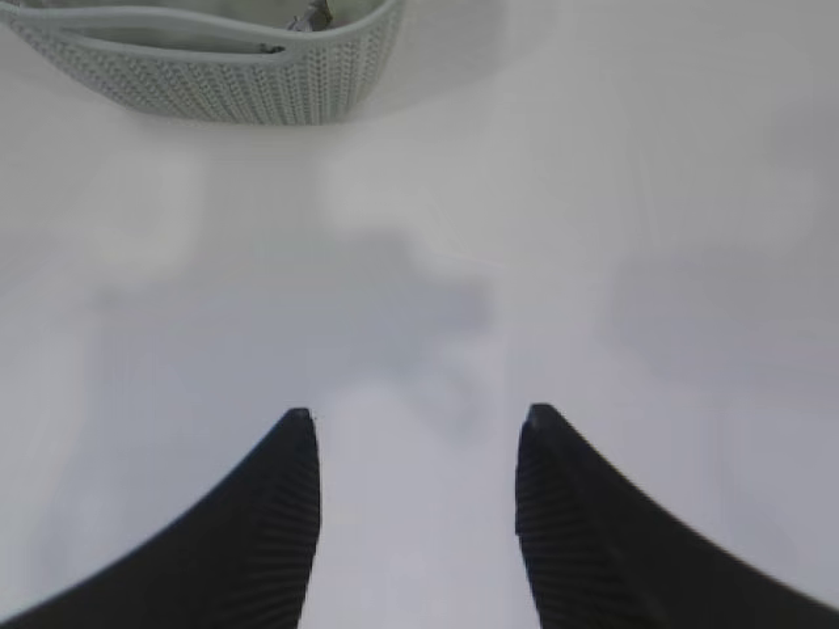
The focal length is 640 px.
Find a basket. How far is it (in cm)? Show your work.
Position in the image: (286, 77)
Opposite edges: (51, 62), (384, 62)
Size in pixels = 384 - 51 = 333 px
True size ≈ 11.9 cm
Distance from the camera = focal length × true size / size in pixels = 640 × 11.9 / 333 = 22.9 cm
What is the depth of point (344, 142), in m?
0.295
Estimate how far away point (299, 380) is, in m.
0.271
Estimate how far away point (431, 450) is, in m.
0.271
